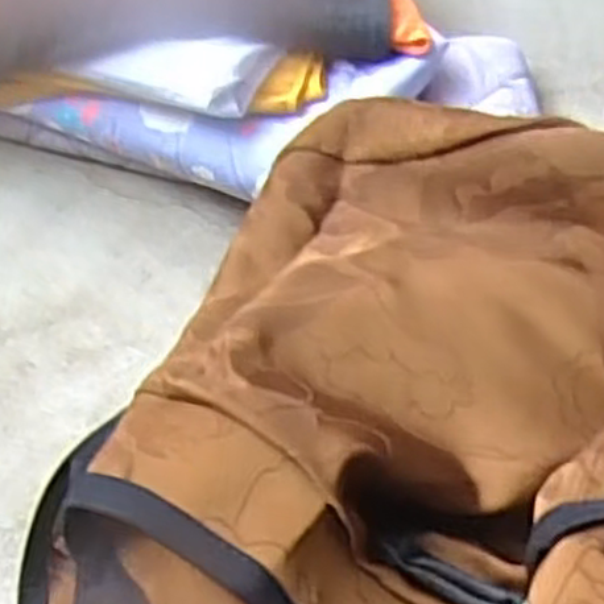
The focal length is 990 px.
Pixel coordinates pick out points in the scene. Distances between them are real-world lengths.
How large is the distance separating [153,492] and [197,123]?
54.6 cm

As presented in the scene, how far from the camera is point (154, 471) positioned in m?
0.268

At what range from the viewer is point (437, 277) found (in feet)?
0.983

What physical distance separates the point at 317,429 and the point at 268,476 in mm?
19

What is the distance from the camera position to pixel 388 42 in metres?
0.802

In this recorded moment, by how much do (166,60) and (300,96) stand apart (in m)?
0.109

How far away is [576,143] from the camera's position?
29.1cm

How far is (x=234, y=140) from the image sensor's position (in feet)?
2.539

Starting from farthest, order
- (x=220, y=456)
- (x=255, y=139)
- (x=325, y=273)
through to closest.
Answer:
(x=255, y=139)
(x=325, y=273)
(x=220, y=456)

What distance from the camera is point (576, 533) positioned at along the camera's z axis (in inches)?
9.61

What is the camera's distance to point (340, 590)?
10.71 inches

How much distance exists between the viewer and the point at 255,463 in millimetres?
270

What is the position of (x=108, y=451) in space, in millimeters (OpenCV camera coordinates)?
(-54, 41, 276)

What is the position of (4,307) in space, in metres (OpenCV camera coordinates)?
(-0.242, 0.005, 0.799)

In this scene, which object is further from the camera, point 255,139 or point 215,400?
point 255,139

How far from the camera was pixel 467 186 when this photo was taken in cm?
31.7

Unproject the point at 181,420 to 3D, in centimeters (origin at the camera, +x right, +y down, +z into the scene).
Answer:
(-3.4, 3.3, 27.9)

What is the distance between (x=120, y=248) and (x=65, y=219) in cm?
5.5

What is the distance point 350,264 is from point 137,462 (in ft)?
0.295

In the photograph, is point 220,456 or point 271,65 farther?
point 271,65

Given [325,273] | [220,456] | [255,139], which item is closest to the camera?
[220,456]

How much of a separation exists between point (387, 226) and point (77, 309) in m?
0.523

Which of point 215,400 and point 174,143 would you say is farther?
point 174,143
